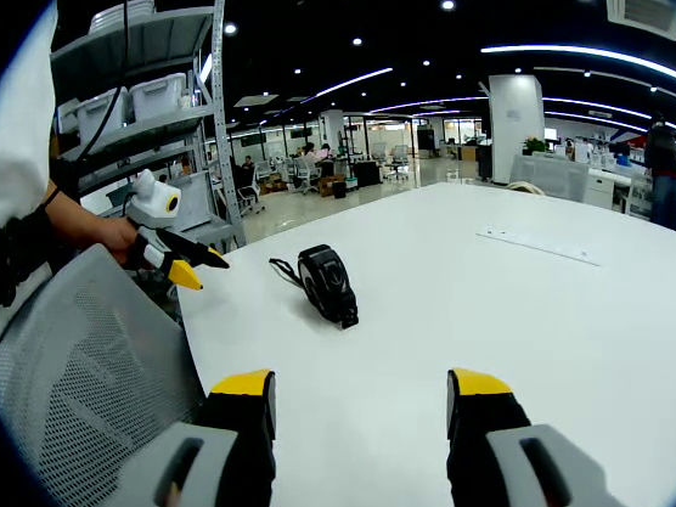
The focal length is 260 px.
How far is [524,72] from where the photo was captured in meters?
3.143

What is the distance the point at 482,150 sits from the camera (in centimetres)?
461.8

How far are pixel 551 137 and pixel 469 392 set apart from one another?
719.6 centimetres

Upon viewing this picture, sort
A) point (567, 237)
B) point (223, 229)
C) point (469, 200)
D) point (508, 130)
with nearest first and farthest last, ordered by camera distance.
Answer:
point (567, 237)
point (469, 200)
point (223, 229)
point (508, 130)

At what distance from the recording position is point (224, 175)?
38.45 inches

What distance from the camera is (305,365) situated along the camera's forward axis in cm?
26.1

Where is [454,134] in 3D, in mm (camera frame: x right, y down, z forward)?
(2598, -2749, 4995)

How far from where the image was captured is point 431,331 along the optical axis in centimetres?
27.7

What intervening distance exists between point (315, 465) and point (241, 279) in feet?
1.274

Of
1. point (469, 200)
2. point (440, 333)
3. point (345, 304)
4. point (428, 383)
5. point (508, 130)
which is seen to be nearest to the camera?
point (428, 383)

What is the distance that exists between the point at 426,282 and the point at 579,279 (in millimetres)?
278

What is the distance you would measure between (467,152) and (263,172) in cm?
466.6

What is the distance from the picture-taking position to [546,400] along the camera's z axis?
0.146 m

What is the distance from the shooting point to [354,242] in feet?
1.876

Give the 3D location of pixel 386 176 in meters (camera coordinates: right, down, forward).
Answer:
(0.984, -1.604, 5.139)

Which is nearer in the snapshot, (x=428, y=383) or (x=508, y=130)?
(x=428, y=383)

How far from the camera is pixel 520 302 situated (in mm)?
281

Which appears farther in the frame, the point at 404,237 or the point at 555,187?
the point at 555,187

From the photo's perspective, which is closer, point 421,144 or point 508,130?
point 508,130

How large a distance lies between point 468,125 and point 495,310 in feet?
20.118

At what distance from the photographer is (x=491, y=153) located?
4354mm

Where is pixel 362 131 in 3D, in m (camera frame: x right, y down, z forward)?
(0.513, -2.724, 5.289)

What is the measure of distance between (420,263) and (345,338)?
214 millimetres
